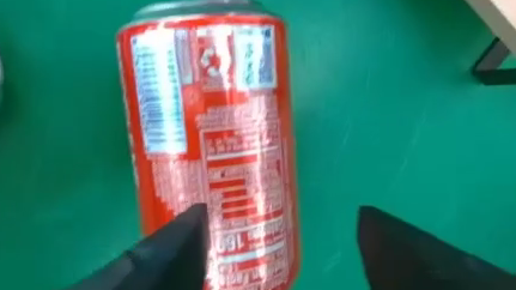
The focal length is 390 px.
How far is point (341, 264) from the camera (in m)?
0.205
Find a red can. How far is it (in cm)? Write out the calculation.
Location: (210, 162)
Opposite edges: (135, 173), (293, 163)
Size in the image = sqrt((293 - 135)^2 + (173 - 163)^2) = 158 px
Real size: about 5.2 cm
Depth = focal length * real size / size in the image = 390 * 5.2 / 158 = 12.8 cm
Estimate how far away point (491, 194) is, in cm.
21.4
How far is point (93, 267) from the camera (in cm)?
18.4
